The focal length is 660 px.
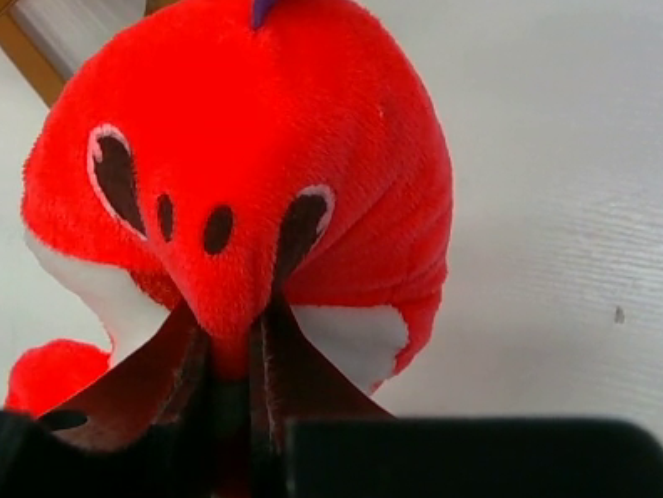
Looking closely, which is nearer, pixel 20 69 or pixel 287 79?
pixel 287 79

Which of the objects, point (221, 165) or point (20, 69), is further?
point (20, 69)

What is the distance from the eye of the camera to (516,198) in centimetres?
34.1

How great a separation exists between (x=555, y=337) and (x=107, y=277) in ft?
0.80

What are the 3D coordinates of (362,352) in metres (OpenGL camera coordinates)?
(0.007, -0.023, -0.154)

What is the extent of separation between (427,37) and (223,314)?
292 mm

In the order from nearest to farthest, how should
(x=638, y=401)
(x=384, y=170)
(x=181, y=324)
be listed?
(x=181, y=324) → (x=384, y=170) → (x=638, y=401)

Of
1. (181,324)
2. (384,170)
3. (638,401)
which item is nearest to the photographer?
(181,324)

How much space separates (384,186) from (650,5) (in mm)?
267

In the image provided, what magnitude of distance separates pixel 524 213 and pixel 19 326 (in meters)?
0.33

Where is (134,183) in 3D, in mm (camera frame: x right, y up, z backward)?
(-36, 12, -118)

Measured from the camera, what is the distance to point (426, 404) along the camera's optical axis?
1.137ft

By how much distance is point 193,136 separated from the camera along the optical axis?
0.371 ft

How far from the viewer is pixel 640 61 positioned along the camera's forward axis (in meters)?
0.33

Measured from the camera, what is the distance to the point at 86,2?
1.426 ft

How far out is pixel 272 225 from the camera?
0.11 m

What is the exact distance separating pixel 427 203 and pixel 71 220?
78mm

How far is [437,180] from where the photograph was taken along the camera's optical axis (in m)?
0.14

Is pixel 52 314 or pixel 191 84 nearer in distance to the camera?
pixel 191 84

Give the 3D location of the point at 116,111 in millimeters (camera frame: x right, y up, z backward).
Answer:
(-41, 26, -120)

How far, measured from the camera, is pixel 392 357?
0.527ft

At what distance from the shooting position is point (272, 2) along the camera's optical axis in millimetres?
122
